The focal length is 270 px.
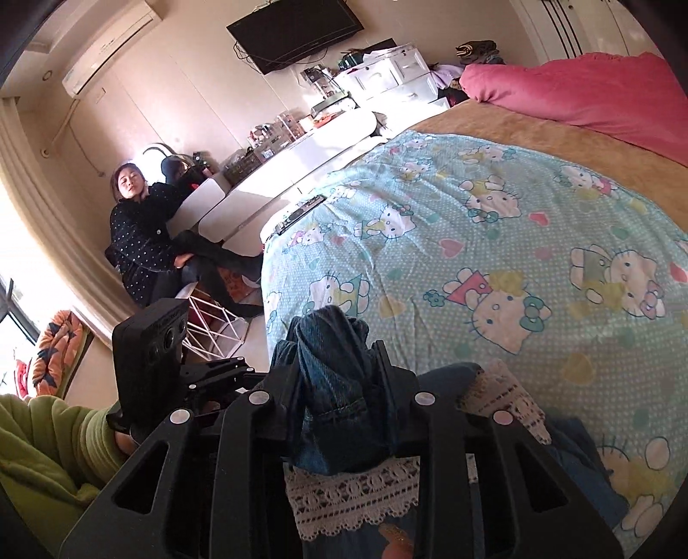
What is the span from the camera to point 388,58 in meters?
1.117

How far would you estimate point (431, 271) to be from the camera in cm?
31.4

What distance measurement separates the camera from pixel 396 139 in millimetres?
731

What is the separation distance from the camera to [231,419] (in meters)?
0.066

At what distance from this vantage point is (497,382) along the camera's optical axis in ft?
0.510

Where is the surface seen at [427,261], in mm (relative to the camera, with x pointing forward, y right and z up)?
(328, 111, 28)

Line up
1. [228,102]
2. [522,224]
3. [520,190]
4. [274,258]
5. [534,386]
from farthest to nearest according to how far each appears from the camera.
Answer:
[228,102] → [274,258] → [520,190] → [522,224] → [534,386]

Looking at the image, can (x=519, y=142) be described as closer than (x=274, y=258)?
Yes

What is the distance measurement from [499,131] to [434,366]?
564 millimetres

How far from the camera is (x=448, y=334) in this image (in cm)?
24.3

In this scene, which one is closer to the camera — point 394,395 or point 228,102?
point 394,395

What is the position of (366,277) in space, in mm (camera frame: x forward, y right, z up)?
(365, 34, 7)

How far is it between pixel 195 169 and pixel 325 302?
59.82 inches

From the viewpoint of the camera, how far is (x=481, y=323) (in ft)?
0.756

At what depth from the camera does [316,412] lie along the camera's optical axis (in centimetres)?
10.3

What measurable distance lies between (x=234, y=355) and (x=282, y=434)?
139.4cm

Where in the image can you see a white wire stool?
(215, 331)

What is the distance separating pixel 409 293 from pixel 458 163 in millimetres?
321
